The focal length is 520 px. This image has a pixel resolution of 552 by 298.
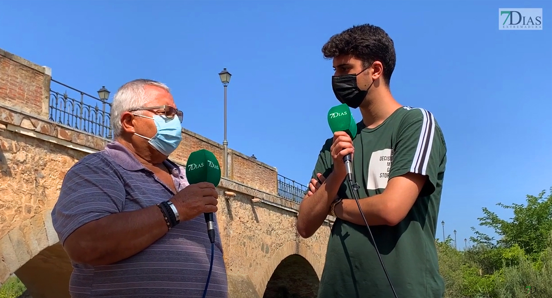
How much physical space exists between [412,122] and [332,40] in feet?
1.78

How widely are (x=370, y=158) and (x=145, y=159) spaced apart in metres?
1.22

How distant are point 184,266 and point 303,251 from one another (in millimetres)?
12578

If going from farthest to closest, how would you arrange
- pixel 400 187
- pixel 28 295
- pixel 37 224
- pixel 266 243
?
pixel 266 243
pixel 28 295
pixel 37 224
pixel 400 187

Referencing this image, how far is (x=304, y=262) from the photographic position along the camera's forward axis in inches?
619

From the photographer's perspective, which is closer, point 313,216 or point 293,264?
point 313,216

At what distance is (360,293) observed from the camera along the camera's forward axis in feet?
6.82

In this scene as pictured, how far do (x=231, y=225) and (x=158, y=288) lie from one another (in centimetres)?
894

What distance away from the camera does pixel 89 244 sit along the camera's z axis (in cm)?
219

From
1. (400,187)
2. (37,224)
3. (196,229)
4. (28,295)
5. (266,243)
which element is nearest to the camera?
(400,187)

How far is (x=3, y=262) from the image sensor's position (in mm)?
6539

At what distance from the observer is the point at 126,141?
275 centimetres

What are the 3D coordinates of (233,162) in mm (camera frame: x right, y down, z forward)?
(-1010, 325, 12320)

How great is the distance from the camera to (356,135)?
2.36 meters

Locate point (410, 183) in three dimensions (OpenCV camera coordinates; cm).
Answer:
(53, 13, 205)

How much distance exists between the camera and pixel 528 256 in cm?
1458

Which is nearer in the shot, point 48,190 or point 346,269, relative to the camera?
point 346,269

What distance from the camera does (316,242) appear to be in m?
15.7

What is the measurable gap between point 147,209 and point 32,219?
17.8 feet

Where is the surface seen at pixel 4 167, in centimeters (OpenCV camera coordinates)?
(-348, 23, 665)

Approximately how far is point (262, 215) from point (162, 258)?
403 inches

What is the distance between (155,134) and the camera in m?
2.73

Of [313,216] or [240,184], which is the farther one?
[240,184]
